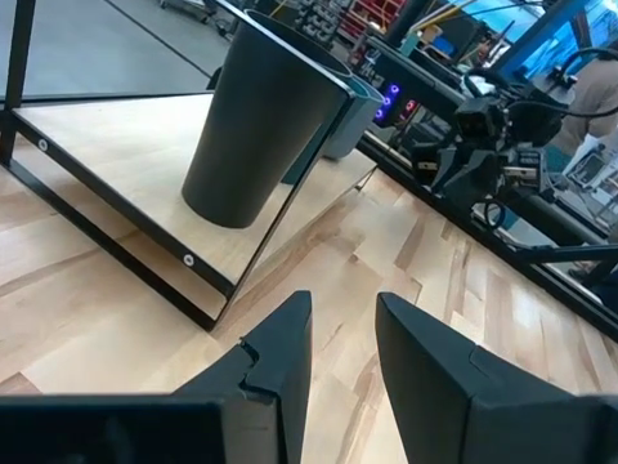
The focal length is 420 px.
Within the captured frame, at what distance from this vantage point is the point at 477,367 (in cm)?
6.5

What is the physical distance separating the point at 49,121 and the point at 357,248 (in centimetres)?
32.6

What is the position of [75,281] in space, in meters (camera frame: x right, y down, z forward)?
(-0.154, 0.033, 0.272)

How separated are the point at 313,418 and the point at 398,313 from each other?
0.21 m

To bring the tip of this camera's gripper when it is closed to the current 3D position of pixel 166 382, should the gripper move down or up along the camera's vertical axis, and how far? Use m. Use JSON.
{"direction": "down", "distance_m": 0.069}

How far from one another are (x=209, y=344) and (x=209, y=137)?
0.466 ft

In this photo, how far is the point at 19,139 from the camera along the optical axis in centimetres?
32.2

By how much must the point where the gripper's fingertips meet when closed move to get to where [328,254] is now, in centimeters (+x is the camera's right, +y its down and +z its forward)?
(1.2, 0.4, 33.8)

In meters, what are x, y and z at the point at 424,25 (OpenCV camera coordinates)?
(0.323, -0.579, 1.168)

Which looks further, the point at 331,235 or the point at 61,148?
the point at 331,235

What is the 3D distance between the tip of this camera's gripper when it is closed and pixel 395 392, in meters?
0.03

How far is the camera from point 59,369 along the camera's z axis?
0.731 ft

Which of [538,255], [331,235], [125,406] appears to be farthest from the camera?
[538,255]

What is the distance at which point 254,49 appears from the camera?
0.782 ft

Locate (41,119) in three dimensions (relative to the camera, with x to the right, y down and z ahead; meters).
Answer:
(-0.199, -0.084, 0.307)

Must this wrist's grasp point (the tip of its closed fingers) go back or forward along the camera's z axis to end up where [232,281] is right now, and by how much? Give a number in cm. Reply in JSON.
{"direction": "forward", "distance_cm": 16.8}

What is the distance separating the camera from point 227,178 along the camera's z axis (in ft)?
0.96

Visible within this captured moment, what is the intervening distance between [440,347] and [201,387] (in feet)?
0.14

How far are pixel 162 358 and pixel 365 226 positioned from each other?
34.3 cm

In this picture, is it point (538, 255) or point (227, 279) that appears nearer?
point (227, 279)

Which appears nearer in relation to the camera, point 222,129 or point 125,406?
point 125,406

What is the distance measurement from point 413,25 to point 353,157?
79.1 cm

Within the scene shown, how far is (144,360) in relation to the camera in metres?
0.25

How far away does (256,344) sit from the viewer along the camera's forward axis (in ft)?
0.24

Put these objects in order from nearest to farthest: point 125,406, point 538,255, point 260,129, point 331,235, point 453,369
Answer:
point 125,406
point 453,369
point 260,129
point 331,235
point 538,255

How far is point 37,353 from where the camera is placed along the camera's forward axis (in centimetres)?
22.5

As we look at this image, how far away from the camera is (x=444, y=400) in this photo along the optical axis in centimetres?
6.5
